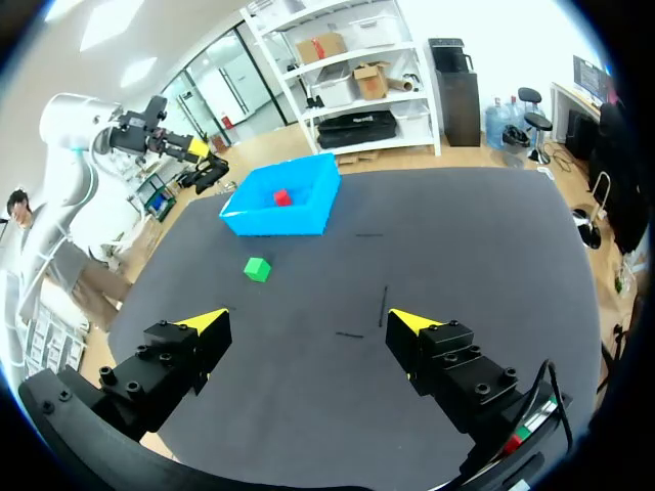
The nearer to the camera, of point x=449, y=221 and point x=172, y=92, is point x=449, y=221.
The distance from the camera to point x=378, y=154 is 71.6 in.
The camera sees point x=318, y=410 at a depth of 7.7 in.
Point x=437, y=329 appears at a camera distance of 2.8 in.
